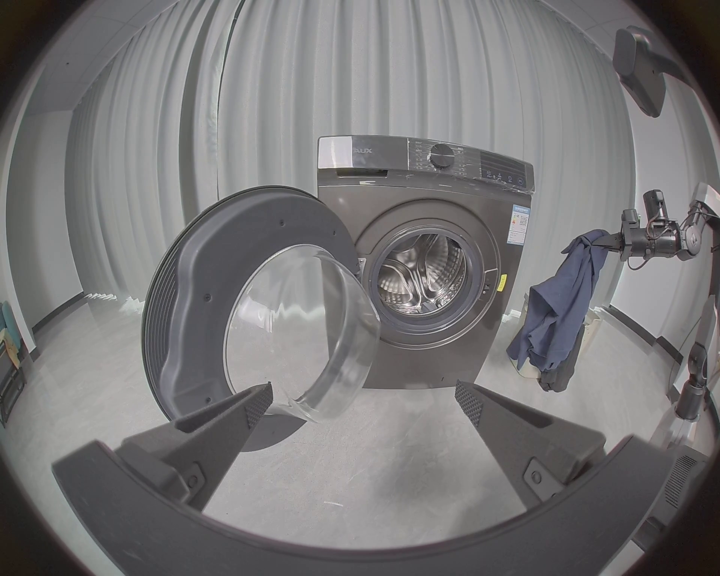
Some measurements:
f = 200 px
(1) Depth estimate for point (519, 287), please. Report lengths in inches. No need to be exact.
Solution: Point (519, 287) sits about 45 inches away.
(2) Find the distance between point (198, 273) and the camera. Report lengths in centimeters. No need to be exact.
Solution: Depth: 15 centimeters.
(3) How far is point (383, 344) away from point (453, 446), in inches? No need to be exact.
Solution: approx 17 inches
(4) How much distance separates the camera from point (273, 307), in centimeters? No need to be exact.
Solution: Roughly 23 centimeters.
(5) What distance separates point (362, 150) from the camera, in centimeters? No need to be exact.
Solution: Roughly 39 centimeters from the viewpoint.
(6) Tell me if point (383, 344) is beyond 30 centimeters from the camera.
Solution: Yep
